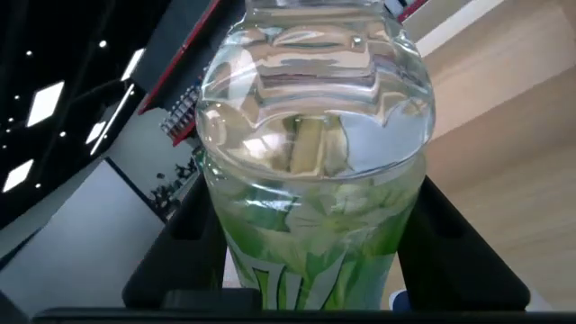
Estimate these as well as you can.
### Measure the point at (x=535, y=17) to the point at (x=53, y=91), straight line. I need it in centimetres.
around 384.8cm

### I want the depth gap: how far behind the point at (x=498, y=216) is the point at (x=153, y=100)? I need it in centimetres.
around 186.3cm

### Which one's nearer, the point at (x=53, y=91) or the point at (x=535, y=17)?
the point at (x=535, y=17)

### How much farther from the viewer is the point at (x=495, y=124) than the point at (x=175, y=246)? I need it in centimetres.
around 31.9cm

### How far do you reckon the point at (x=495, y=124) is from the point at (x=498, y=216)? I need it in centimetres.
around 15.5cm

